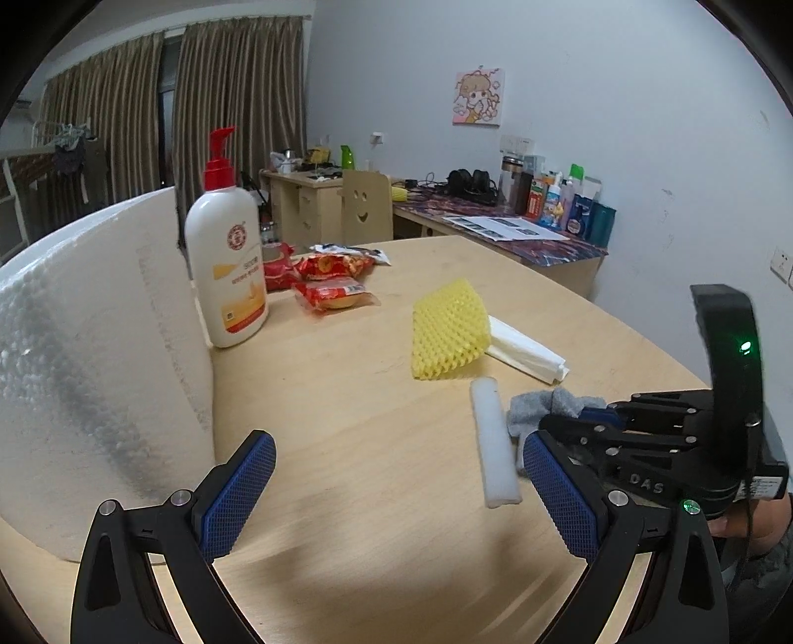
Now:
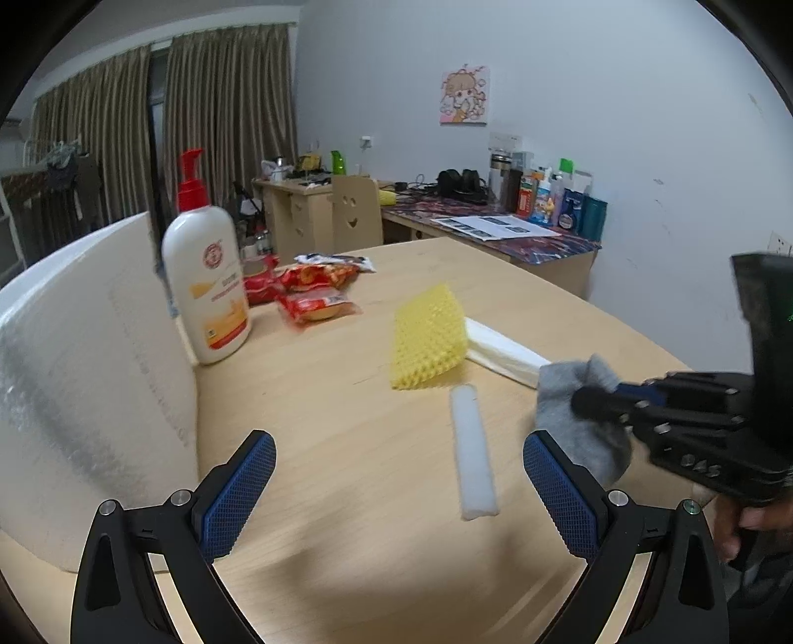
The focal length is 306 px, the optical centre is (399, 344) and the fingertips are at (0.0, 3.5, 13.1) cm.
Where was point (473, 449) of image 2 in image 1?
[495, 439]
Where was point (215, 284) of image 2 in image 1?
[237, 266]
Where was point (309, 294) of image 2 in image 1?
[328, 282]
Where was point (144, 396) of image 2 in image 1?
[168, 373]
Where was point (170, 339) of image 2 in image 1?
[191, 318]
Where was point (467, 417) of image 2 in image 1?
[488, 409]
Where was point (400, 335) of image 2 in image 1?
[421, 327]
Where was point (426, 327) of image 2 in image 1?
[447, 320]
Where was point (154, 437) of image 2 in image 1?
[177, 418]
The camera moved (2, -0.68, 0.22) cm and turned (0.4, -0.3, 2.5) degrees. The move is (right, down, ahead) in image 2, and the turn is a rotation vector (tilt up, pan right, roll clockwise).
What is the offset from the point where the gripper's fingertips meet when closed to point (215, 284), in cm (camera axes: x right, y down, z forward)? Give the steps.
In image 1: (237, 266)
Lens distortion: too large to triangulate
Depth by eye ≈ 22.9 cm
Right of the camera ≈ -16.1 cm
Down from the camera ≈ -5.3 cm
From the fingertips = (right, down, depth) - fingertips = (-16.1, -5.3, 22.9) - (0.0, 3.5, 13.1) = (-16.1, -8.8, 9.8) cm
Would closing now pinch that exact spot? no
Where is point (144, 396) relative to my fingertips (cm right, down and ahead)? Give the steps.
In image 1: (168, 373)
Lens distortion: too large to triangulate
Depth by eye ≈ 11.2 cm
Right of the camera ≈ -12.8 cm
Down from the camera ≈ 2.6 cm
From the fingertips = (right, down, depth) - fingertips = (-12.8, 2.6, 11.2) - (0.0, 3.5, 13.1) = (-12.8, -0.9, -1.9) cm
Would closing now pinch that exact spot? no
